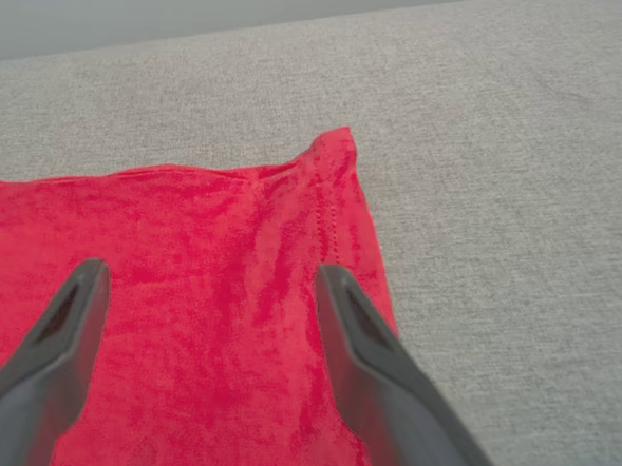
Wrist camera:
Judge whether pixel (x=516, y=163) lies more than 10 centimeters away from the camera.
Yes.
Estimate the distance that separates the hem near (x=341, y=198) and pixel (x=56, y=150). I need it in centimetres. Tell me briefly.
14.7 centimeters or so.
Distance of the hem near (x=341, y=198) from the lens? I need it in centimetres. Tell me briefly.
About 20.8 centimeters.
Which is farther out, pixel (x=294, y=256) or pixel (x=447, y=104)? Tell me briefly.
Looks like pixel (x=447, y=104).
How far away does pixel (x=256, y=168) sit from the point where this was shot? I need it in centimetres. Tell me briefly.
22.6 centimeters.
